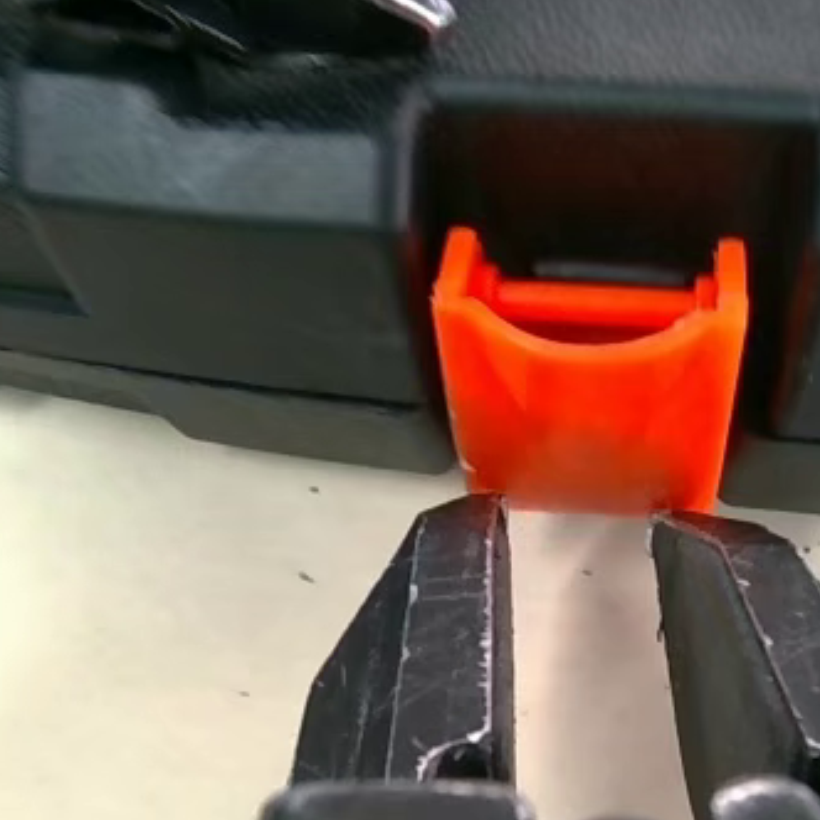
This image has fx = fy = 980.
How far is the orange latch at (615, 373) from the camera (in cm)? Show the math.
True size ≈ 2.6 cm
Edge pixels: (441, 367), (739, 378)
Size in pixels = √((739 − 441)² + (378 − 367)²) = 298 px
Distance = focal length × true size / size in pixels = 980 × 2.6 / 298 = 8.6 cm
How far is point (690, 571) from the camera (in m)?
0.088
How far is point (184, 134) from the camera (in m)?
0.084
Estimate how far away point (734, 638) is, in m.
0.075
